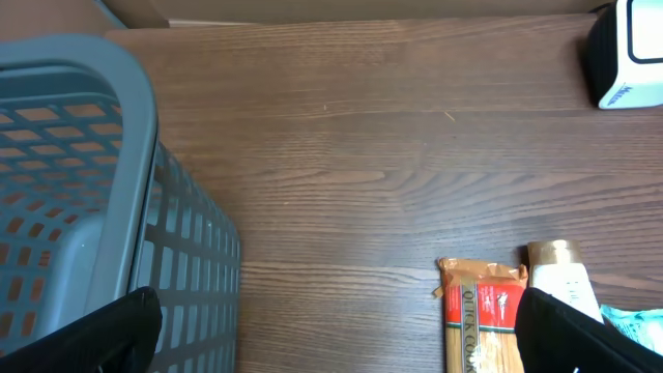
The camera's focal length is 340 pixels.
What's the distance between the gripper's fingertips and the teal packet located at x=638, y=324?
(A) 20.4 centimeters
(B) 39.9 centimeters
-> (B)
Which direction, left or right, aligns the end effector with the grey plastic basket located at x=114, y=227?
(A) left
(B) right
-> (A)
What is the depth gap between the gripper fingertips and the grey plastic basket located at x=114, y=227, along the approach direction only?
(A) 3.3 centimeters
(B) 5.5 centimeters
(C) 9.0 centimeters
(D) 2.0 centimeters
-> (B)
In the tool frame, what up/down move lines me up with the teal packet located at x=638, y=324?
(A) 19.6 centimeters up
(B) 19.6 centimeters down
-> (B)
